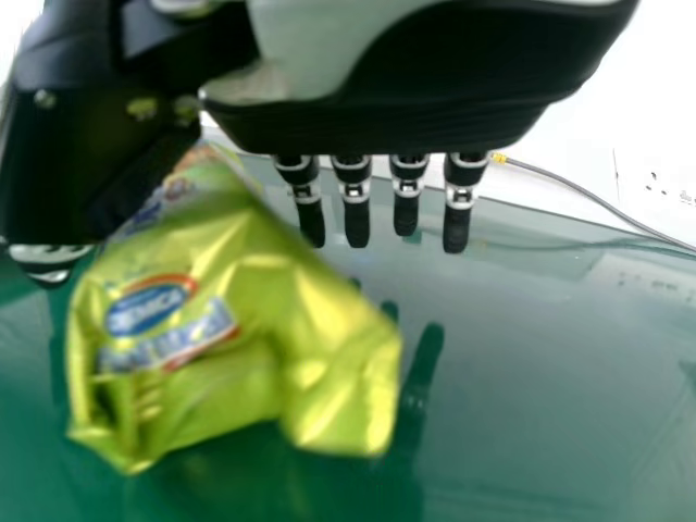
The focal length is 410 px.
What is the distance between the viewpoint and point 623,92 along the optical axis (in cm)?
45.9

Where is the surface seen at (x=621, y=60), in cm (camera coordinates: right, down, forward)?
(33.3, -26.7, 44.7)

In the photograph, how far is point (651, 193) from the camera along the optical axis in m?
0.42

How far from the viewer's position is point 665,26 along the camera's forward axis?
0.41 m

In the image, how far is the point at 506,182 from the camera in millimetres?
444

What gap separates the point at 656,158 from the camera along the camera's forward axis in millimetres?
465

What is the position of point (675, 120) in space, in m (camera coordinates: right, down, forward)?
(0.416, -0.193, 0.449)

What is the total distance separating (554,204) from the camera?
42.3 centimetres

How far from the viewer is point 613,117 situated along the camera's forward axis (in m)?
0.47

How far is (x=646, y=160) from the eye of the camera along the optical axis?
1.510ft

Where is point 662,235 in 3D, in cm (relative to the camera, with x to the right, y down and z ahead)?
(32.2, -2.9, 38.6)

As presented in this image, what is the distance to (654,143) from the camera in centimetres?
46.7
